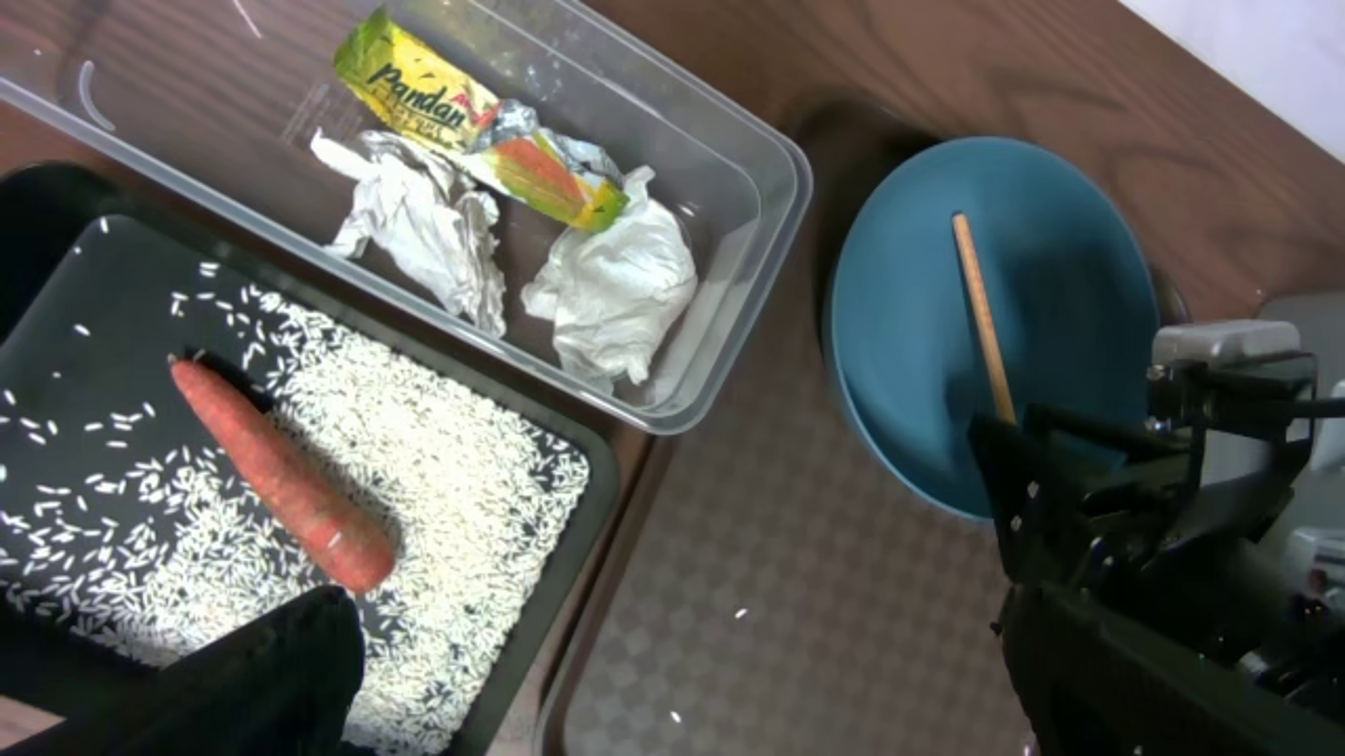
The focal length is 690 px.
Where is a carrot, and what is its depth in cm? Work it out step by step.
Pixel: (343, 538)
Edge pixels: (171, 369), (382, 580)
Size in the image = sqrt((382 - 171)^2 + (580 - 369)^2) = 298 px
Physical size: about 12.8 cm
Distance = focal length * physical size / size in the image = 690 * 12.8 / 298 = 29.6 cm
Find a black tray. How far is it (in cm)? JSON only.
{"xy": [64, 206], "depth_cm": 27.9}
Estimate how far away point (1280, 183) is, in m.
0.483
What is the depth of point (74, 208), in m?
0.284
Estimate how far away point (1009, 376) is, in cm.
40.5
